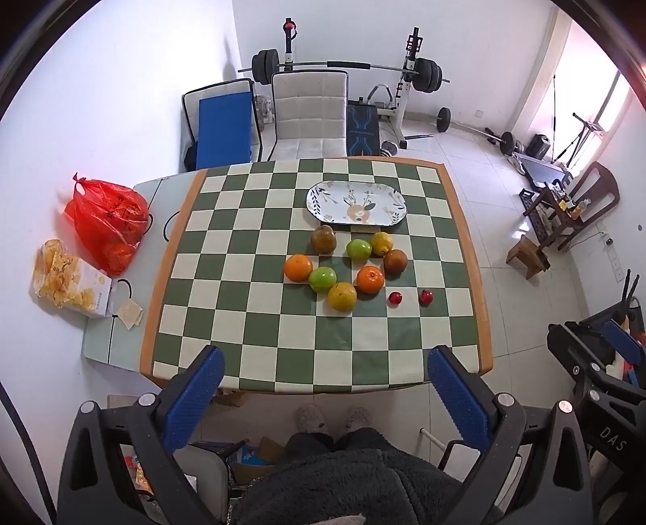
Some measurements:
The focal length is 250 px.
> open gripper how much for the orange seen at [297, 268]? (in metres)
0.062 m.
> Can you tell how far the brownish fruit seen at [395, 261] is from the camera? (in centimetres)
55.2 cm.
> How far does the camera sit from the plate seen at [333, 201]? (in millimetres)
671 mm.
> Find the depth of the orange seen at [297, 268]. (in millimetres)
547 mm.
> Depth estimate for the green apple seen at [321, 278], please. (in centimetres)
52.9 cm.
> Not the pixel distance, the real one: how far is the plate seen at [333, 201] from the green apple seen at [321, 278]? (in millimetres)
257 mm.
